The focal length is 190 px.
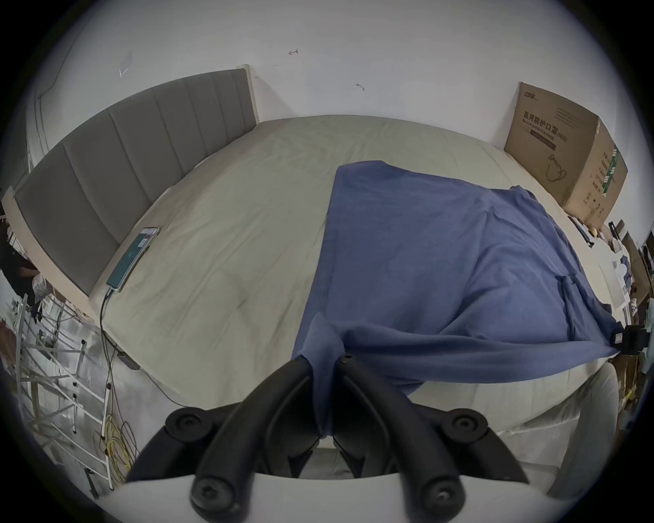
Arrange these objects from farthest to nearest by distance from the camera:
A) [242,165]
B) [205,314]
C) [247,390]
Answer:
[242,165] > [205,314] > [247,390]

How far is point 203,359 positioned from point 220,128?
2.808 ft

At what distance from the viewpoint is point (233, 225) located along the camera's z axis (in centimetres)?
29.1

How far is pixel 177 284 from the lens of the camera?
219 mm

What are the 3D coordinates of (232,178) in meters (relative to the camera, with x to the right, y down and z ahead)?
(-0.230, -0.202, 0.405)

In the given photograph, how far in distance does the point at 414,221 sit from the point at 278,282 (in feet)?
0.663

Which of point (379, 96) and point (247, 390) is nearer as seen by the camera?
point (247, 390)

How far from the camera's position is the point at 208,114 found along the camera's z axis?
20.07 inches

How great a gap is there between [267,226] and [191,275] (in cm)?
13.4

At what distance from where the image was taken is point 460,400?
0.126 metres

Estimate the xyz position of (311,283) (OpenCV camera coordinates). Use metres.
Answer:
(-0.017, 0.024, 0.214)

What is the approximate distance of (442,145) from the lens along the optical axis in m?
0.529

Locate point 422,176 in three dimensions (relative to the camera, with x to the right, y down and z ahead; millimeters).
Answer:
(195, -177, 340)

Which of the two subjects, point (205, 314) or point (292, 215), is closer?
point (205, 314)

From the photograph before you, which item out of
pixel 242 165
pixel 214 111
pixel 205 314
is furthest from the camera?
pixel 214 111

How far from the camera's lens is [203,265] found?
239 millimetres

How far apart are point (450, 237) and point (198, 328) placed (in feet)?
1.114

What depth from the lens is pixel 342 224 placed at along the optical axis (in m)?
0.274

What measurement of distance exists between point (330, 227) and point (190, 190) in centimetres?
41.5

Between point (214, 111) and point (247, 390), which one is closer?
point (247, 390)

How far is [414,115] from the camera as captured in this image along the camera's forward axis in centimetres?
76.2

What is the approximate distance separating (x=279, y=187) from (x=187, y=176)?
0.399 meters

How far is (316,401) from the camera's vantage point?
0.254 feet
